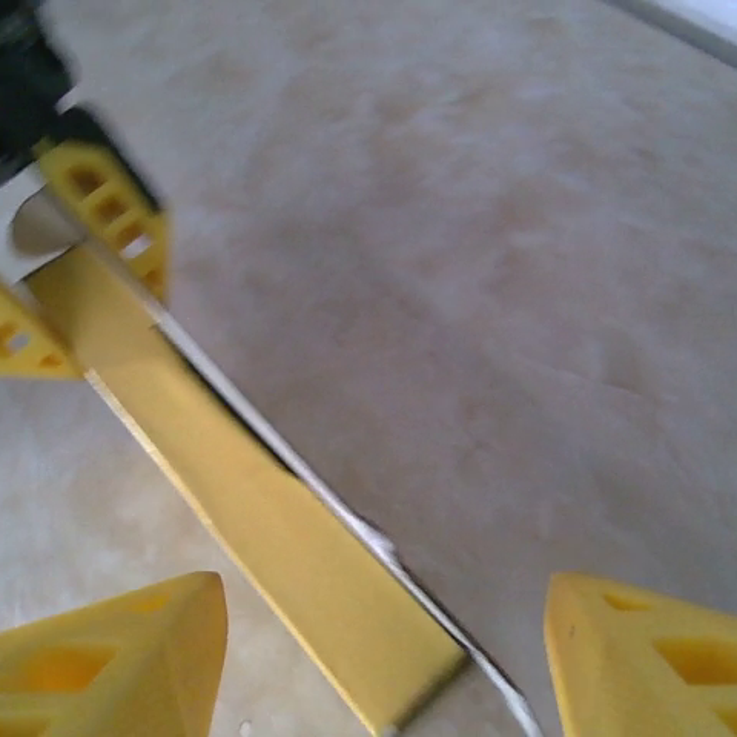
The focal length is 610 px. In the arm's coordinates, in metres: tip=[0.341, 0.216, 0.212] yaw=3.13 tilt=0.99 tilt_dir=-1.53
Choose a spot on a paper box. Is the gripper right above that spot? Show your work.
Paper box: pixel (278, 538)
Going straight down, the gripper lands at: (409, 650)
Offset right in the image ≈ -0.035 m
Offset up in the image ≈ 0.029 m
Image right, in the arm's axes = (cos(yaw), sin(yaw)) = (cos(3.13), sin(3.13)) = (-1.000, 0.012)
Image up, in the arm's axes = (-sin(yaw), cos(yaw)) = (-0.012, -1.000)
Move = offset right × image right + offset up × image up = -0.035 × (-1.000, 0.012) + 0.029 × (-0.012, -1.000) = (0.035, -0.029) m
Target = tip + move = (0.341, 0.216) + (0.035, -0.029) = (0.376, 0.187) m
Distance to move = √(0.035² + (-0.029)²) = 0.045 m
Lined up (within 0.02 m)? 0.045 ≥ 0.02, so no
